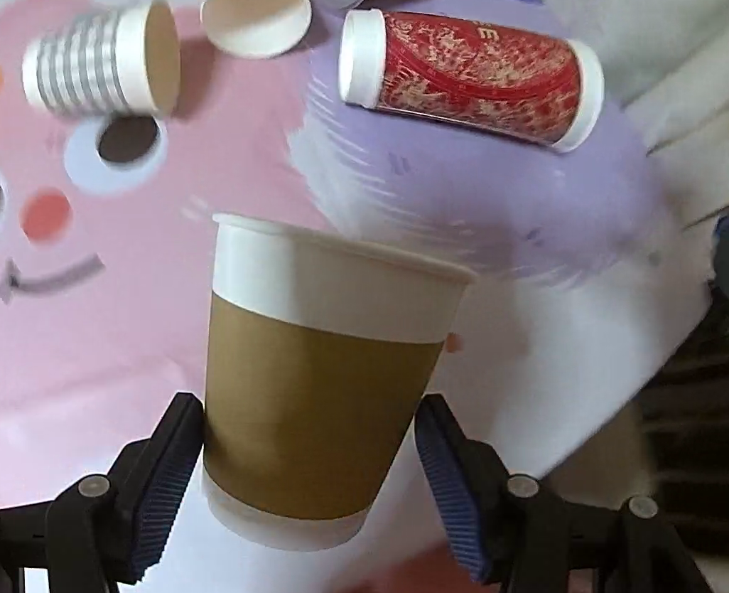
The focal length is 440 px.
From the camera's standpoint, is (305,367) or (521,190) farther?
(521,190)

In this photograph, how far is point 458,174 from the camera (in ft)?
0.974

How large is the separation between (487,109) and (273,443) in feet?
0.798

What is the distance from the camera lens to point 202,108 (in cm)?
25.4

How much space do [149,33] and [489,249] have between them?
25.2cm

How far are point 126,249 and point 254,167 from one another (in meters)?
0.093

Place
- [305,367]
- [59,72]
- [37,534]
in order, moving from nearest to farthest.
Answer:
[37,534] < [305,367] < [59,72]

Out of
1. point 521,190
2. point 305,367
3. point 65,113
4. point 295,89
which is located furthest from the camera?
point 521,190

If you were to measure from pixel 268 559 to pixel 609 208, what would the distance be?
0.377 metres

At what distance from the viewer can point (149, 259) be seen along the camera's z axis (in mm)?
227

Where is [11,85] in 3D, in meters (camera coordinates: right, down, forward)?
(-0.260, -0.159, 0.218)

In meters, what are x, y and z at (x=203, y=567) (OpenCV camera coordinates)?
(-0.085, 0.153, 0.199)

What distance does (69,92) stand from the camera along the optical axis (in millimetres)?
188

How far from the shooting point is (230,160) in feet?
0.829

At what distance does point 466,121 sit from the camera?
0.895ft

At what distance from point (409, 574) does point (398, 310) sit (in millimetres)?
219

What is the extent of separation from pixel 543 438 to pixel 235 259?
261mm

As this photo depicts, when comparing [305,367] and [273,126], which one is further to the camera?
[273,126]

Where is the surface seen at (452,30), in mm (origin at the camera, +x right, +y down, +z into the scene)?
(59, -161, 230)

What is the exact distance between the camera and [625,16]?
333 mm

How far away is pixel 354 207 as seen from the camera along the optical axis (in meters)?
0.269

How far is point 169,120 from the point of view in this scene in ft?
0.808

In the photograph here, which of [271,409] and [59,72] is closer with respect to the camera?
[271,409]
